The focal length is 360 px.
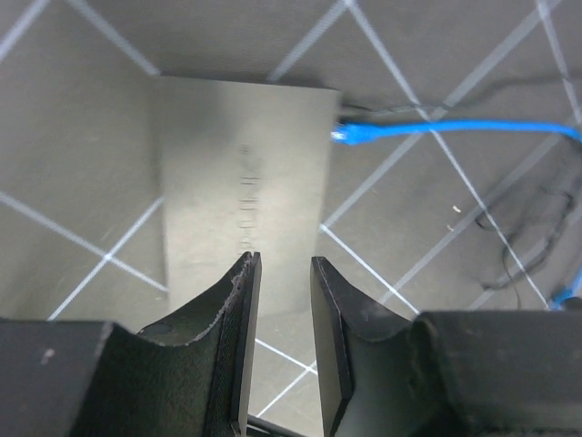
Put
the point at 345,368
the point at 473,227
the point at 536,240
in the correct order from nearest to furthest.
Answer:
the point at 345,368 < the point at 473,227 < the point at 536,240

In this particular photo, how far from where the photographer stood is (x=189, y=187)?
0.664ft

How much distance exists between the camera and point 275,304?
0.257m

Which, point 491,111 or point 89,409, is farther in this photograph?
point 491,111

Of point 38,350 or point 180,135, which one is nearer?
point 38,350

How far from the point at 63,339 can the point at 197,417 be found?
0.038m

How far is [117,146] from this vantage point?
20.4cm

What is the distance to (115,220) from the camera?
222 millimetres

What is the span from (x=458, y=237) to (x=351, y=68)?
0.184 metres

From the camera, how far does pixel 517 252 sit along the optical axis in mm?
355

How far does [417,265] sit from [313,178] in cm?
15.4

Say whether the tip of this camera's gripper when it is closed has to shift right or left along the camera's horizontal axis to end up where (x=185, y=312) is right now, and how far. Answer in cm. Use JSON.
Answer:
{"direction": "left", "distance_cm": 2.3}

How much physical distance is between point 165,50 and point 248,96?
52 millimetres

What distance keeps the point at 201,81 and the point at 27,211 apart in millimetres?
128

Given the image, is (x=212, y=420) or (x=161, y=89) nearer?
(x=212, y=420)

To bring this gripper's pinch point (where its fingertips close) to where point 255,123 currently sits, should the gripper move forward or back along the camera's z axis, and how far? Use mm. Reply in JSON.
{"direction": "forward", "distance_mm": 47}

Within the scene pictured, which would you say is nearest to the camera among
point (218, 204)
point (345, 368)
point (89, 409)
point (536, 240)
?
point (89, 409)

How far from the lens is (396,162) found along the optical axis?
26.6 centimetres

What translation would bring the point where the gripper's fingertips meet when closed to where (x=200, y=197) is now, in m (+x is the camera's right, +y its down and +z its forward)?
(-0.049, -0.032, 0.057)

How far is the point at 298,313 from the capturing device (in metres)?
0.302

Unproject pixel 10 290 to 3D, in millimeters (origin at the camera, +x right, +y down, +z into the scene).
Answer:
(-176, 44, 221)

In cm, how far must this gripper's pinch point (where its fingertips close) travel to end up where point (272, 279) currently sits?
10.0

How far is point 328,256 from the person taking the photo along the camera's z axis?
285mm

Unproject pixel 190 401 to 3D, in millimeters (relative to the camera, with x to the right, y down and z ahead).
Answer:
(-16, 29, 57)

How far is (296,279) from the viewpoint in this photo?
253mm

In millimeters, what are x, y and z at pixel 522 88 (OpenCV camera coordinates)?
(177, -101, 272)
